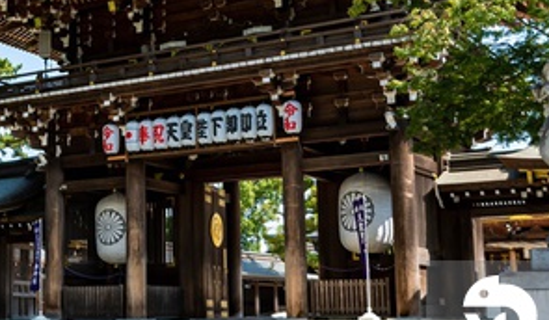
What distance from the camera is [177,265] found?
2013 centimetres

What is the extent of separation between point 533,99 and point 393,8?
4.80 meters

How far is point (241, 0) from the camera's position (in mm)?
18504

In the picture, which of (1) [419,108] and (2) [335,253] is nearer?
(1) [419,108]

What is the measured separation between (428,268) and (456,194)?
6.69 ft

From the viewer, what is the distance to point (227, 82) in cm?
1732

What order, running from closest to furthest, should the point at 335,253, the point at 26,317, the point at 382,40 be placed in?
the point at 382,40, the point at 335,253, the point at 26,317

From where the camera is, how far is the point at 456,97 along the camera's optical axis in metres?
11.8

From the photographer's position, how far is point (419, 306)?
15928 millimetres

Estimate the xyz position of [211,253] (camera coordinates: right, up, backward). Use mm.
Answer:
(-1389, -2035, -20447)

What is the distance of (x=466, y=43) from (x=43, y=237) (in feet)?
36.7

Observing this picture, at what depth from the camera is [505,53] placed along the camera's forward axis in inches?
452

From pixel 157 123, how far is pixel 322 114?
3169 mm

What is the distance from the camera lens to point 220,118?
17.6m

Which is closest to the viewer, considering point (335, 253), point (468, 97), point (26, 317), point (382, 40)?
point (468, 97)

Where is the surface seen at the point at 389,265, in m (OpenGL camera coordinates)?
(2.07, -1.91, -17.82)

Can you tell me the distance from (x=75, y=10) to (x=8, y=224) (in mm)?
5513

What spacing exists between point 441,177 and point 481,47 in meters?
7.39

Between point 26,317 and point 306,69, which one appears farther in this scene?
point 26,317

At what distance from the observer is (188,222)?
20044mm

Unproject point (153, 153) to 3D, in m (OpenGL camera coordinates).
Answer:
(-2.34, 0.12, -18.03)

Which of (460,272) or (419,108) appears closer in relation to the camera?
(419,108)

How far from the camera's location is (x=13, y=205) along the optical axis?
21.1 m
